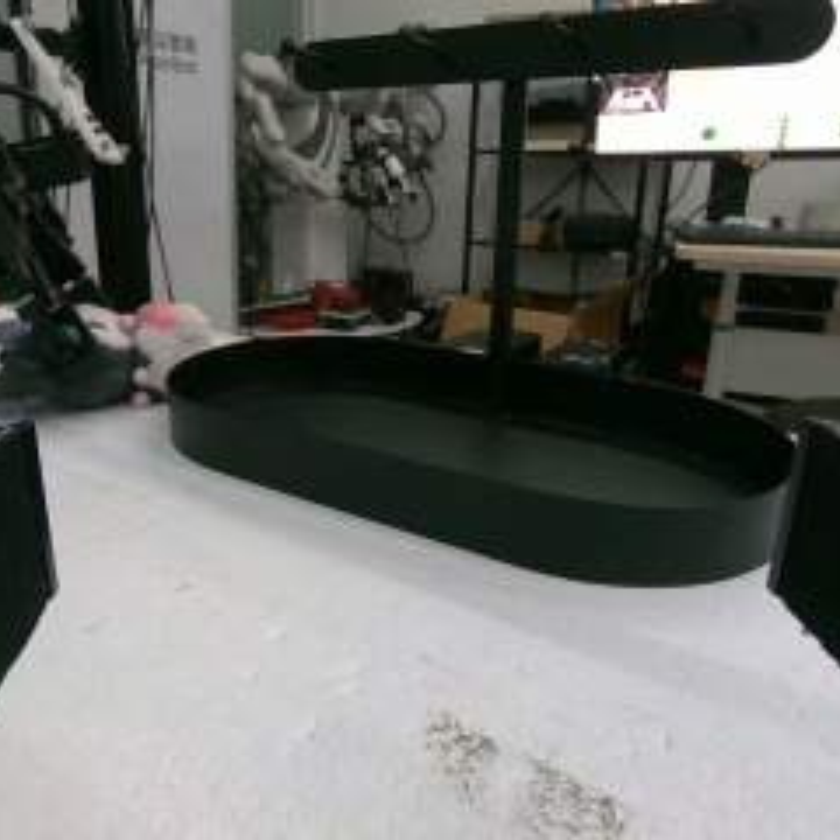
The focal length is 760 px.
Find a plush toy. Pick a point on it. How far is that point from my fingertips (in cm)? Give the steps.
Where the fingertips would meet: at (388, 463), depth: about 11.2 cm
Plush toy: at (166, 323), depth: about 43.6 cm
Forward = object depth - fingertip depth = 43.6 - 11.2 = 32.4 cm
Right of the fingertips: about -10.2 cm
Down from the fingertips: about -6.1 cm
Straight-line distance = sqrt(forward^2 + right^2 + down^2) = sqrt(32.4^2 + (-10.2)^2 + (-6.1)^2) = 34.5 cm
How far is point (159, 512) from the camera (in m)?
0.306
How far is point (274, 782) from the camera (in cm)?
17.4
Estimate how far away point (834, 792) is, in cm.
17.1
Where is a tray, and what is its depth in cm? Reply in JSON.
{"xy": [610, 481], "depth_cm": 33.6}
